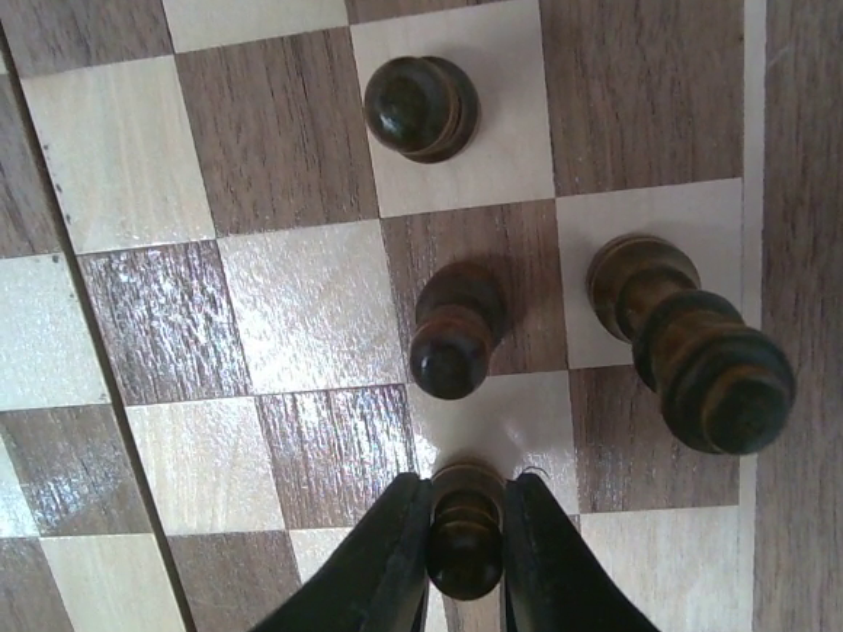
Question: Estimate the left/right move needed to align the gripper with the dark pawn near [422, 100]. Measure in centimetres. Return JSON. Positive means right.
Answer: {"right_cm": -0.6}

